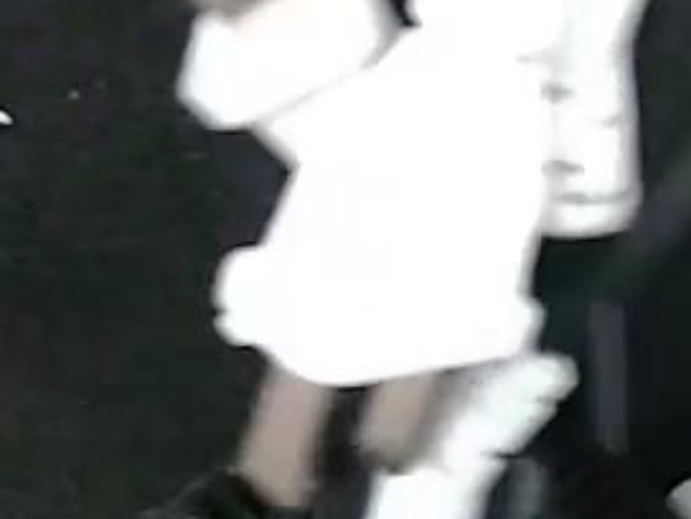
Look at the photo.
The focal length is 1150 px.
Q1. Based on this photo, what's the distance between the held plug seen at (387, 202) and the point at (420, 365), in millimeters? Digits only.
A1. 13

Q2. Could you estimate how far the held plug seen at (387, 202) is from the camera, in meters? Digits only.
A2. 0.090

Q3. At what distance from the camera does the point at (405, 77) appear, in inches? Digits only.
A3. 3.5

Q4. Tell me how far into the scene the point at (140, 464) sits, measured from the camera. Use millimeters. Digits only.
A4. 129

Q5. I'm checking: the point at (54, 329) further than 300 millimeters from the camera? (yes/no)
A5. No

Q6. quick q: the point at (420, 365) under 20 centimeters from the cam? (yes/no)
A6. Yes

